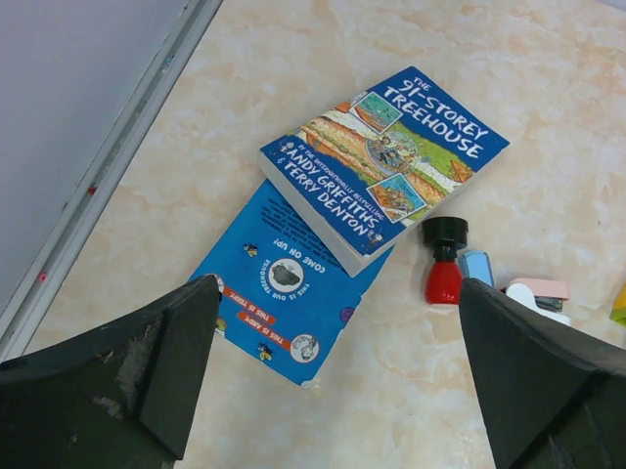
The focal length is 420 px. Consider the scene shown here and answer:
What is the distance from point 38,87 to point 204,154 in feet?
0.454

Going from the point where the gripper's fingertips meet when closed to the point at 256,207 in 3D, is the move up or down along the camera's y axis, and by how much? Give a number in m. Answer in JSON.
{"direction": "up", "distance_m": 0.043}

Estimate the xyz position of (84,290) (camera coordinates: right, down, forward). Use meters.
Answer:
(-0.192, 0.047, 0.364)

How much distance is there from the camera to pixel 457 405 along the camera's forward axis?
1.156ft

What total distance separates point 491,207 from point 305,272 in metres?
0.200

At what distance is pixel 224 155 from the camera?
410 mm

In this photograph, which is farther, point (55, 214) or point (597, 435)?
point (55, 214)

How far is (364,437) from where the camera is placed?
0.341 metres

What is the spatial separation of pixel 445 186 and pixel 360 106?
0.357ft

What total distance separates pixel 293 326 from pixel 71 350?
0.259m

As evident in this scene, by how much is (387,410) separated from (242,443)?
0.120 m

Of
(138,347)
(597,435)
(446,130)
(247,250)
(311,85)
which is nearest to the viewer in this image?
(597,435)

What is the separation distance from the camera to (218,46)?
0.449 m

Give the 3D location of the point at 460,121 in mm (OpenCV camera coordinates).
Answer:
(142, -109, 400)

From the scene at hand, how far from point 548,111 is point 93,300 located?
491 millimetres

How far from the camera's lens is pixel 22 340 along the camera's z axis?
35.5cm

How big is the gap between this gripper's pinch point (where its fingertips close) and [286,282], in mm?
205

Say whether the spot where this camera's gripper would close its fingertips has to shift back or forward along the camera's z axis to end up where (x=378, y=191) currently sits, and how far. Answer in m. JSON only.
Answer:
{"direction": "forward", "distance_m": 0.202}

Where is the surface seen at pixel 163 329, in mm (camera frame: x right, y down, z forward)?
(-36, 23, 105)

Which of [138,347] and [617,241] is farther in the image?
[617,241]

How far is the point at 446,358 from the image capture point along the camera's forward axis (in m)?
0.364

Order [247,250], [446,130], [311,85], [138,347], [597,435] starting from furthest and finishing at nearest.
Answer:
[311,85] → [446,130] → [247,250] → [138,347] → [597,435]

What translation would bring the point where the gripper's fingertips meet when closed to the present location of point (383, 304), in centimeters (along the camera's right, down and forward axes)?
(5.6, 4.3, 22.6)

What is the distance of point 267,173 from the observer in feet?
1.194

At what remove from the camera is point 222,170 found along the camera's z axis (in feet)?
1.330

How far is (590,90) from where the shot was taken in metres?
0.464

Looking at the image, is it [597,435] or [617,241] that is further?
[617,241]
